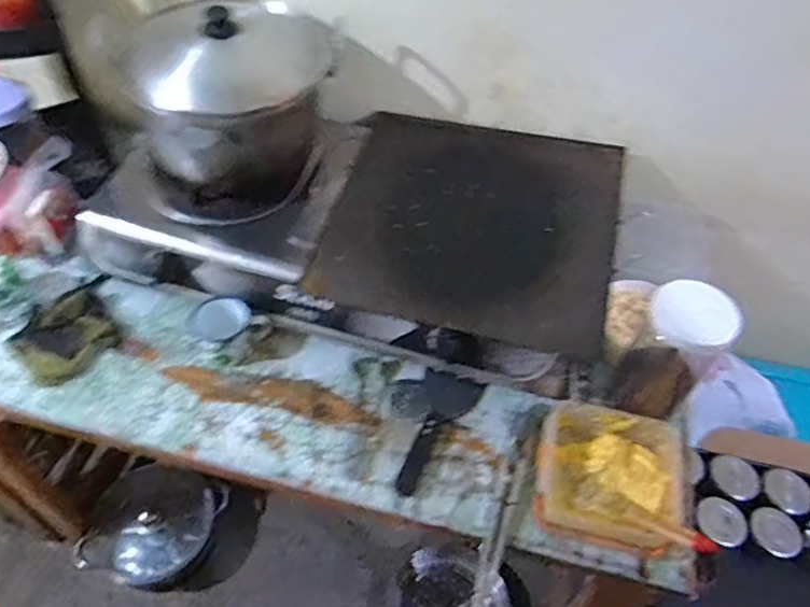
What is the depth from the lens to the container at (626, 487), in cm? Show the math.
Edge pixels: (550, 412), (717, 549)
Real size across the view ≈ 25.7 cm
Size in the image = sqrt((717 - 550)^2 + (549 - 412)^2) = 216 px
Focal length ≈ 650 px
Depth = focal length * real size / size in the image = 650 * 25.7 / 216 = 77.3 cm
